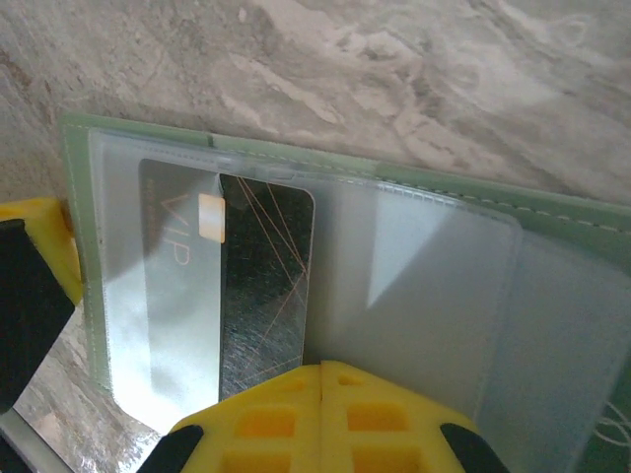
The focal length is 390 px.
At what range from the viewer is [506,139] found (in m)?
0.068

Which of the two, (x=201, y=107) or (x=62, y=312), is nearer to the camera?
(x=201, y=107)

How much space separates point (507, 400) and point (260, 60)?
0.299 ft

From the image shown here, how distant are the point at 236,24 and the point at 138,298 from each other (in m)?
0.088

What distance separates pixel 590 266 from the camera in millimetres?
66

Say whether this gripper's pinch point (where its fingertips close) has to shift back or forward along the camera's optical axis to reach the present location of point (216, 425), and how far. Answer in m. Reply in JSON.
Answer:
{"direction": "back", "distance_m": 0.029}

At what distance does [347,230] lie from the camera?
86mm

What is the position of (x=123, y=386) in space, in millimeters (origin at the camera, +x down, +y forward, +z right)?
(56, 143, -72)

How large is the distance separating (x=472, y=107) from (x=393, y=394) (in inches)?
2.20

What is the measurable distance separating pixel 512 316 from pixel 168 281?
92mm

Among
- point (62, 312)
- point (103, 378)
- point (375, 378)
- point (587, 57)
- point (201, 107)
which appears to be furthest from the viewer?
point (103, 378)

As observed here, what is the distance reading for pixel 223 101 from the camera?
9.7cm

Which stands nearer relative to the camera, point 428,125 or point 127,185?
point 428,125

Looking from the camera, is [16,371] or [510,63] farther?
[16,371]

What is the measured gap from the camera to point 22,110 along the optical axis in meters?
0.145

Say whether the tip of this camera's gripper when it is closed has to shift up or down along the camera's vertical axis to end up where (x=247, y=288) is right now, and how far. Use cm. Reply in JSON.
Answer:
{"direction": "up", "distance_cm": 2.2}

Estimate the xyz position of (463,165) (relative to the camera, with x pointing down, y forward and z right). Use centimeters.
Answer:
(-1.4, 7.3, 2.8)

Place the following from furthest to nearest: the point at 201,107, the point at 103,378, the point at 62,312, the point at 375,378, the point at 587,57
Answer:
the point at 103,378 > the point at 62,312 > the point at 201,107 > the point at 375,378 > the point at 587,57

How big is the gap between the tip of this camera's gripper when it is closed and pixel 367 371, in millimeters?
12

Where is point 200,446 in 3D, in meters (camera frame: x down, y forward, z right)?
(0.032, 0.059, -0.018)

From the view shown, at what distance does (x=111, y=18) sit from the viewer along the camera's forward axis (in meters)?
0.110

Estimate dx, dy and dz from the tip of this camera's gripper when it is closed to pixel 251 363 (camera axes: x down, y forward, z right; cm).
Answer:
(-0.1, 1.1, -1.9)

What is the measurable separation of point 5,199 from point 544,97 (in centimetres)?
20.5

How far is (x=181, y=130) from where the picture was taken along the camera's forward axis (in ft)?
0.347

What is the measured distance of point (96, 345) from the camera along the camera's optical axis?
0.495 ft

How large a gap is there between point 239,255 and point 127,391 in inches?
3.39

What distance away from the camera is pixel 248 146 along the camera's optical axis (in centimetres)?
9.6
